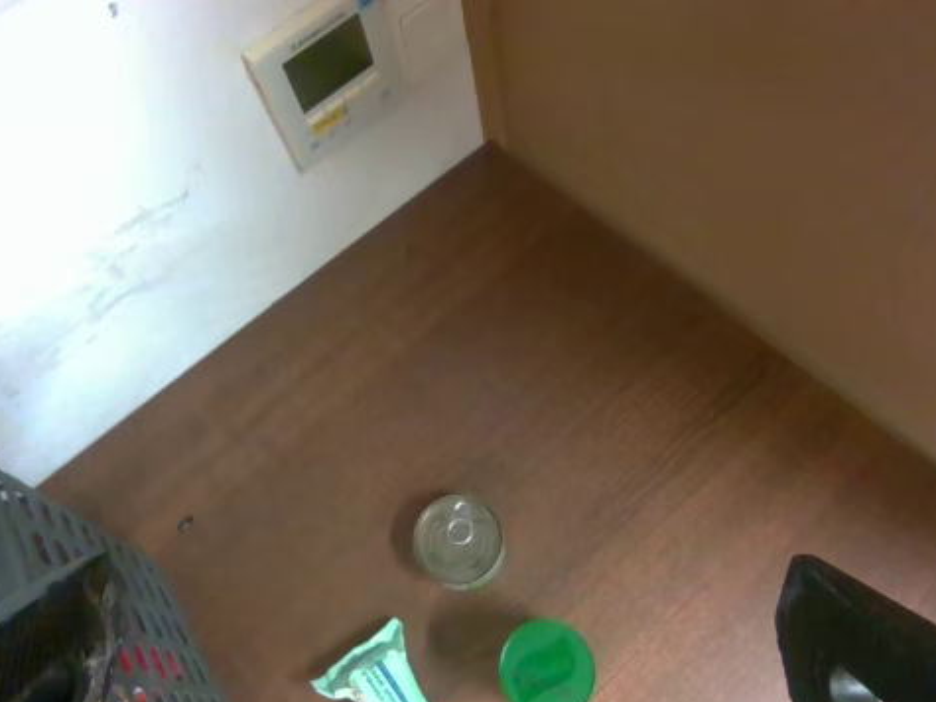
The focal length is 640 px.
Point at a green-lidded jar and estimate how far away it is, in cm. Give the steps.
Position in the image: (546, 657)
Edges: (501, 664), (594, 664)
Apparent size = 594 - 501 = 93 px
Physical size ≈ 6.3 cm
Distance from the camera = focal length × physical size / apparent size = 640 × 6.3 / 93 = 43.4 cm
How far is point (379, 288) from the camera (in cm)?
69.8
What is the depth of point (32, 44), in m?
0.40
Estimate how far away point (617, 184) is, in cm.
63.8
